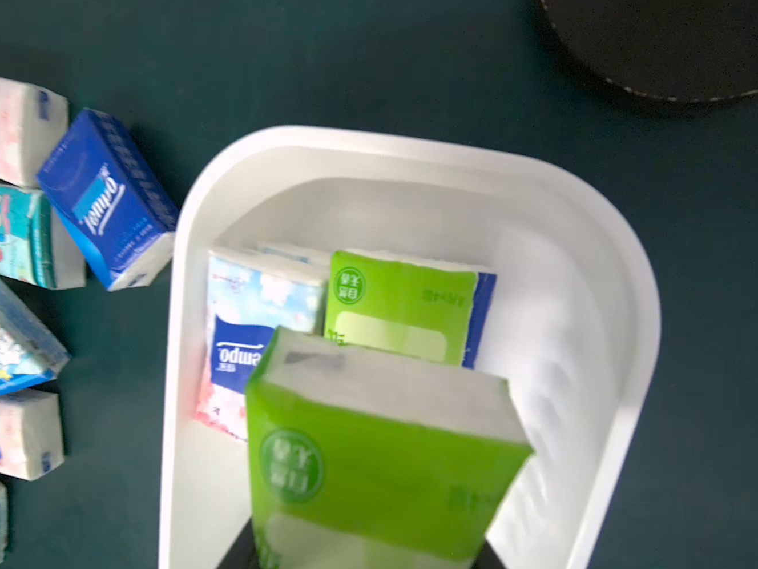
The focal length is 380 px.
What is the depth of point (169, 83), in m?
0.221
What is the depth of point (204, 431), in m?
0.179
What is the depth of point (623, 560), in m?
0.185
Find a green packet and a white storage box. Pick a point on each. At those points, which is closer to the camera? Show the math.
Green packet: at (390, 451), depth ≈ 6.1 cm
White storage box: at (322, 165), depth ≈ 15.1 cm
Comparison: 6.1 < 15.1
Closer to the camera: green packet
